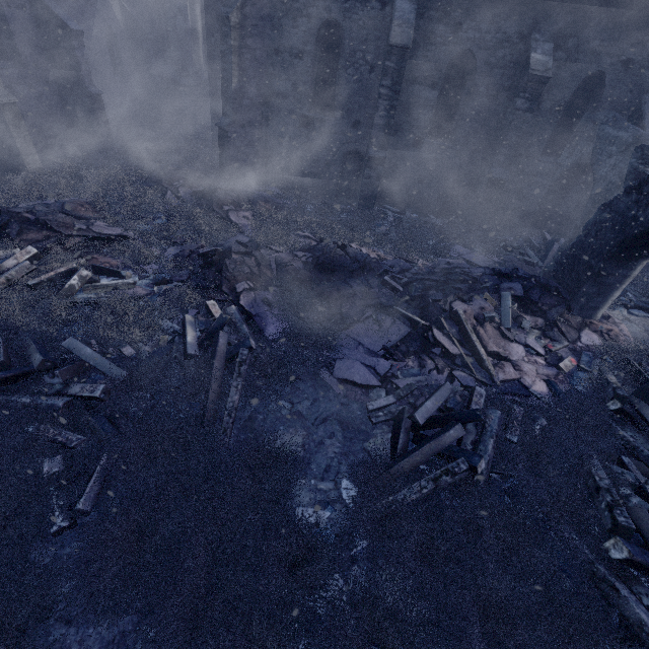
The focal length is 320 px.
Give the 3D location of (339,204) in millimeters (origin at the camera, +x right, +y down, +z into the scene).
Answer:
(595, -4866, 13141)

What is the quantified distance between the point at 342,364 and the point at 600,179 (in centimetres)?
1025

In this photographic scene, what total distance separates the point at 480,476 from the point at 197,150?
17.5 meters

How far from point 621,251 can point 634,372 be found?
8.91ft

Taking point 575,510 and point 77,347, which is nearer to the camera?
point 575,510

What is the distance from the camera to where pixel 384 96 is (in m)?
10.1

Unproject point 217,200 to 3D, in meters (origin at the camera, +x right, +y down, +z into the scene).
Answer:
(-3.25, -3.77, 9.86)

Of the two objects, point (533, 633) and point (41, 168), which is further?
point (41, 168)

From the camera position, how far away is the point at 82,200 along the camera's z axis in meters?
9.07

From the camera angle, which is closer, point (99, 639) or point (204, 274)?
point (99, 639)

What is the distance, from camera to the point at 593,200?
32.3 feet

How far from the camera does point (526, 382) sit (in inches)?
245

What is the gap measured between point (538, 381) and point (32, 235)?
11240mm

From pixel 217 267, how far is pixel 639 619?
26.6 feet

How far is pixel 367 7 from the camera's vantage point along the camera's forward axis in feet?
32.1

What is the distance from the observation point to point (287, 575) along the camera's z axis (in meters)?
3.52

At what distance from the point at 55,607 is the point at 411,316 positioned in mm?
6421

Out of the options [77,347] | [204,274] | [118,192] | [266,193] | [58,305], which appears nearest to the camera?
[77,347]

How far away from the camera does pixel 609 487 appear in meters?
4.46

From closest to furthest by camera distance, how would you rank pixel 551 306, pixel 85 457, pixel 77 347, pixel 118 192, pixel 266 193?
1. pixel 85 457
2. pixel 77 347
3. pixel 551 306
4. pixel 118 192
5. pixel 266 193

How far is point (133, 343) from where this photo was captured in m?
5.56

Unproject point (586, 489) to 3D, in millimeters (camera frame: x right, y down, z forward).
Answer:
(3847, 2418, 4762)

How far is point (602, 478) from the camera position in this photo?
462 cm
